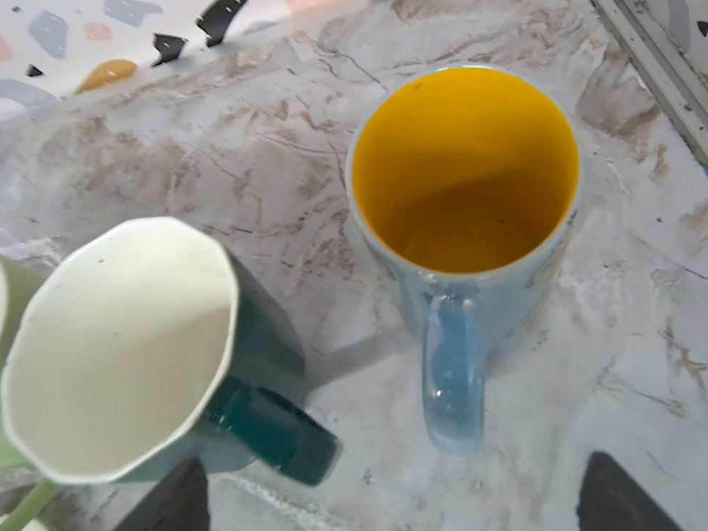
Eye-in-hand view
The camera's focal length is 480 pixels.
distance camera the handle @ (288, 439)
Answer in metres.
0.153 metres

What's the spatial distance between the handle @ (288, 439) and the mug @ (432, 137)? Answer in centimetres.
12.8 centimetres

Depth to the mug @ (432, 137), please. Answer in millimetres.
219 millimetres

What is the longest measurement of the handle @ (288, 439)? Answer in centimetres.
4.4 centimetres

